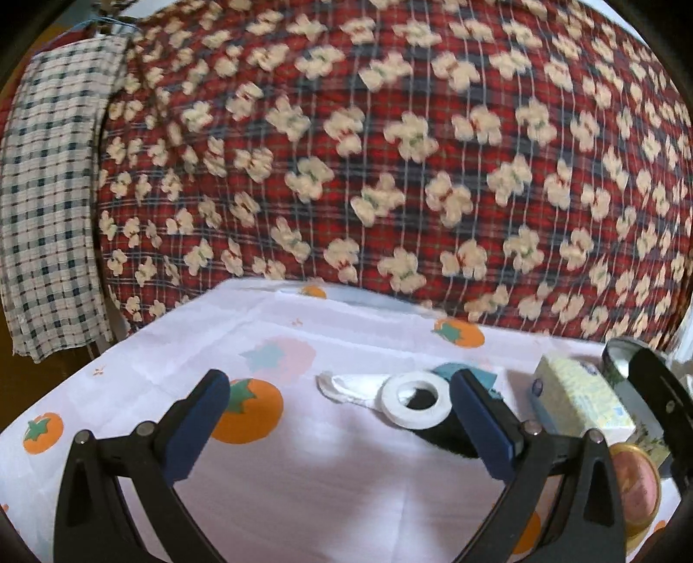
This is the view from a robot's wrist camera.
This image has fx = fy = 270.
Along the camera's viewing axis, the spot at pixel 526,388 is 0.253 m out.
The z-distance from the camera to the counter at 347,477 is 0.159 m.
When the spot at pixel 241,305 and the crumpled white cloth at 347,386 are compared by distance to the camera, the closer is the crumpled white cloth at 347,386.
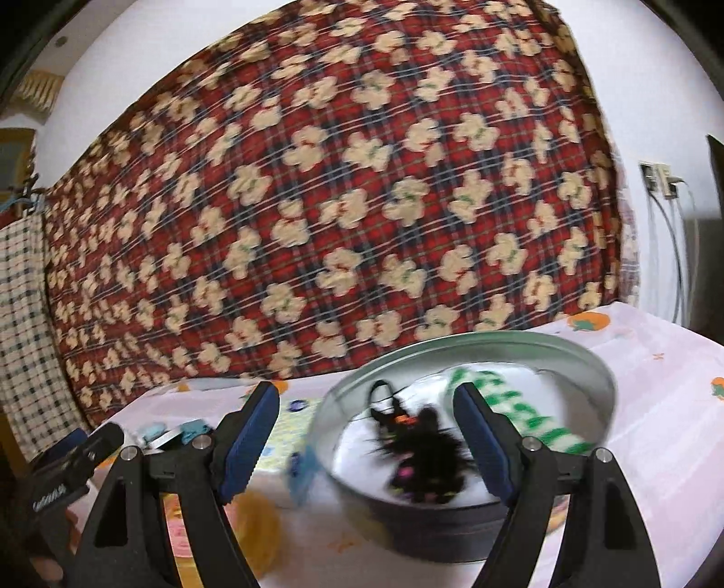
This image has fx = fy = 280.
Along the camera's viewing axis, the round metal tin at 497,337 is 0.320 m out.
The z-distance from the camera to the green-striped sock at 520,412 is 0.198 m.
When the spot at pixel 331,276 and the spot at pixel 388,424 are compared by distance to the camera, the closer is the spot at pixel 388,424.
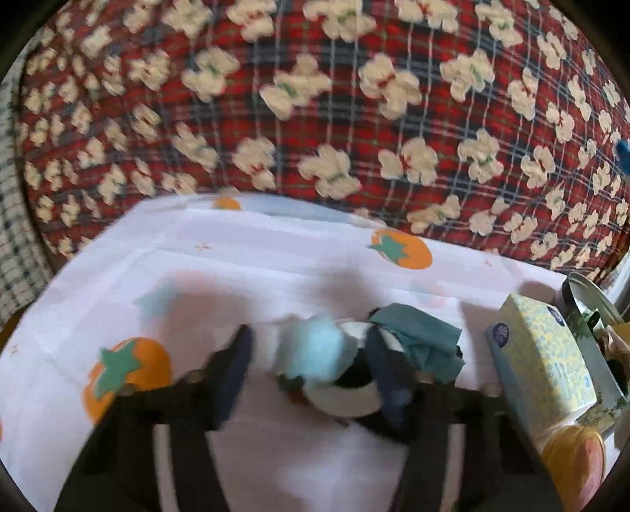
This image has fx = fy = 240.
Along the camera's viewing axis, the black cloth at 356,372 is 0.123 m out.
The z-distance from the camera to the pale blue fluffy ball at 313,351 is 0.122 m.
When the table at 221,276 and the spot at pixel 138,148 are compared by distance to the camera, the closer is the table at 221,276.
